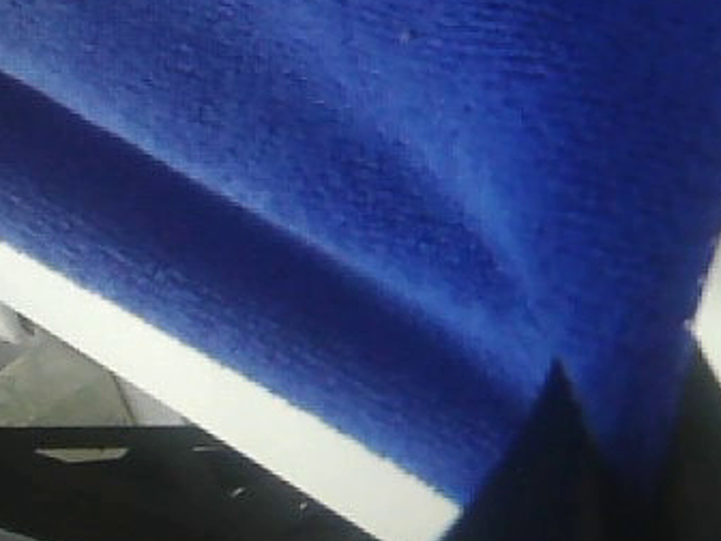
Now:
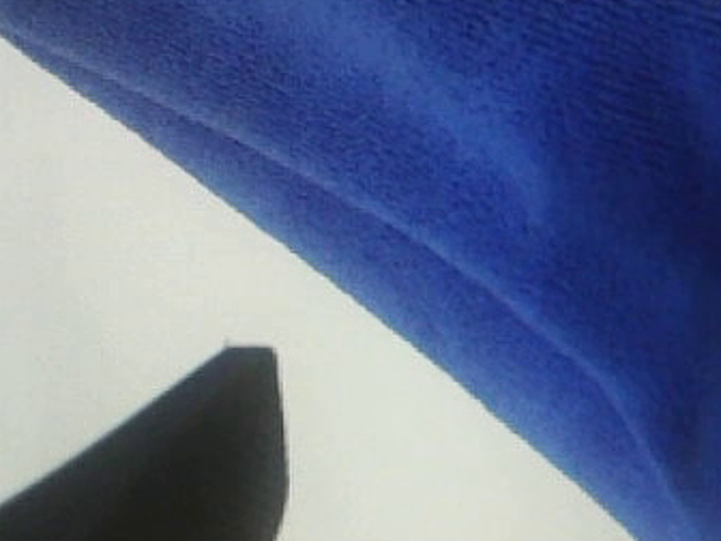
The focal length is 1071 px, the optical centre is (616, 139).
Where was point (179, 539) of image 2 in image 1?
on the gripper
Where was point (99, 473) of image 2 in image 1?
on the gripper
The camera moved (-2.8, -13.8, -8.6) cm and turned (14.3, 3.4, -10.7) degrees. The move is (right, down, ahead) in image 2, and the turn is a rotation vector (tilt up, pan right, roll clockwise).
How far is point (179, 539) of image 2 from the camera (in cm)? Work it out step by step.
Same point in image 1: it moves with the camera, so can't triangulate
Depth by eye ~ 9.4 cm
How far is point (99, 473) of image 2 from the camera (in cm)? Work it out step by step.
Same point in image 1: it moves with the camera, so can't triangulate
Depth by eye ~ 8.9 cm
